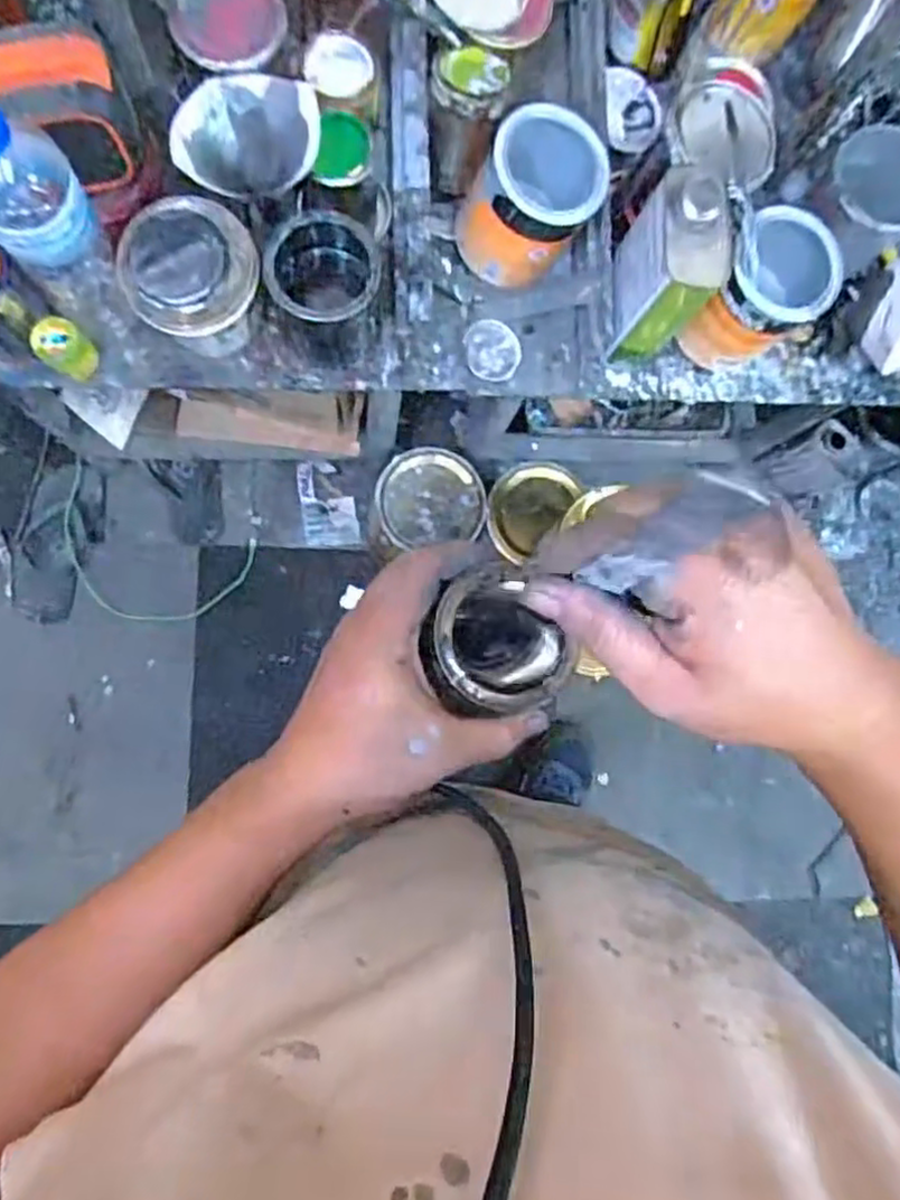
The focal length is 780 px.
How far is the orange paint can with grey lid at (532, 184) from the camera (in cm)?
75.1
